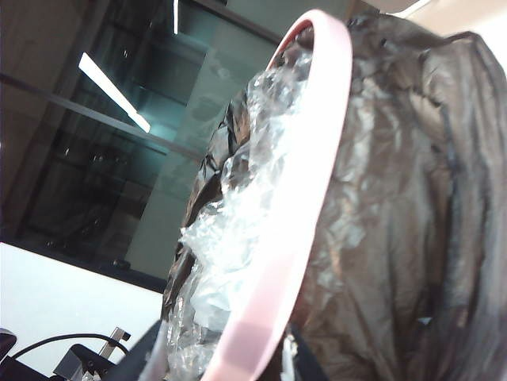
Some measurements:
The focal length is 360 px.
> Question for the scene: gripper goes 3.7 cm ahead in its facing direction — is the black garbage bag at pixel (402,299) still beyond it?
no
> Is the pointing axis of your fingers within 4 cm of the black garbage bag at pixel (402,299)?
no
